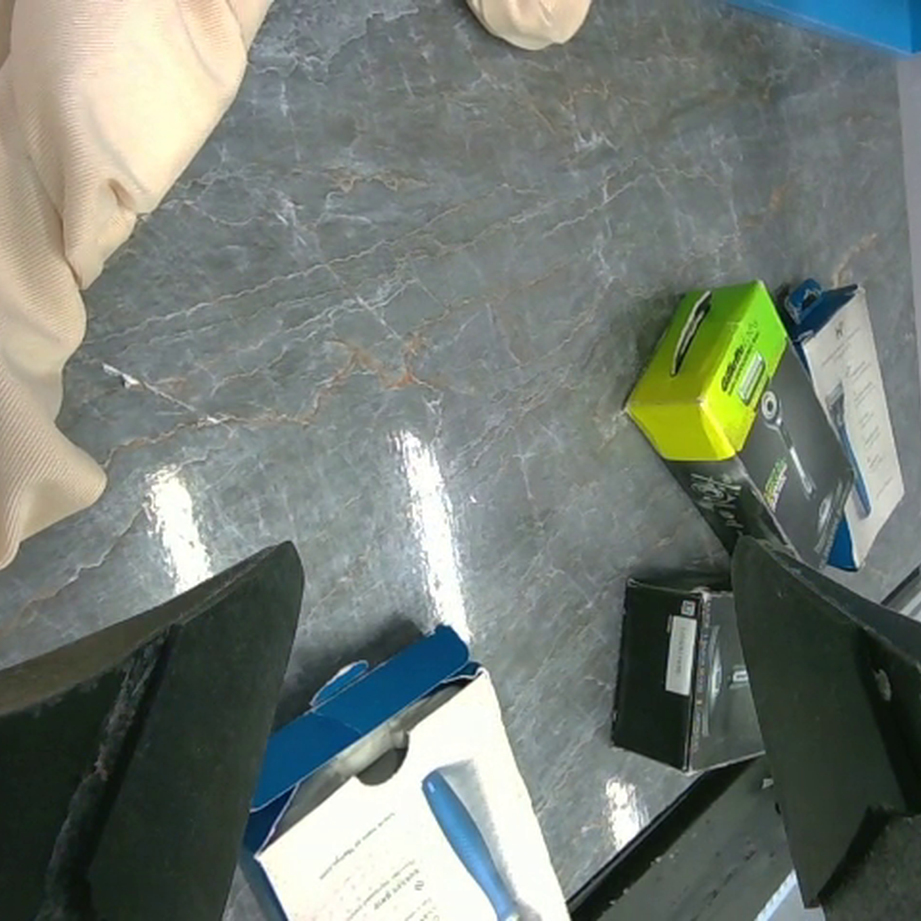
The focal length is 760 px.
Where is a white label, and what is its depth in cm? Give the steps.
Position in the image: (680, 661)
Opposite edges: (677, 692), (684, 616)
Span in pixels = sqrt((684 - 677)^2 + (692 - 616)^2) = 76 px
Actual span ≈ 4.1 cm
Distance from the camera = focal length * actual span / span in pixels = 760 * 4.1 / 76 = 41.0 cm
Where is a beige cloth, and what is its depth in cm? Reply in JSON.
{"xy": [54, 116], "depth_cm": 20.2}
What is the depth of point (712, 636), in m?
0.408
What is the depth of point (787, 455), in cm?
46.5
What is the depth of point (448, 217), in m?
0.343
